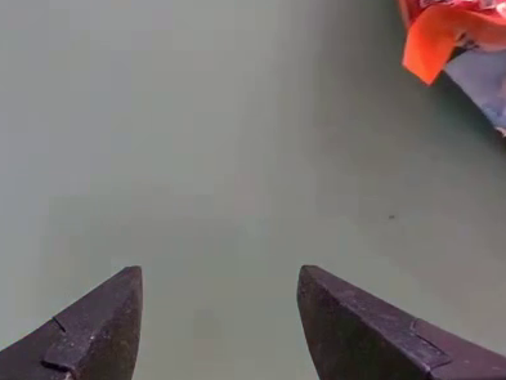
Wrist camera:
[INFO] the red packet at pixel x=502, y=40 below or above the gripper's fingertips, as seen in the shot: Above.
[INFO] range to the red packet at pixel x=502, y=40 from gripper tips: 90 mm.
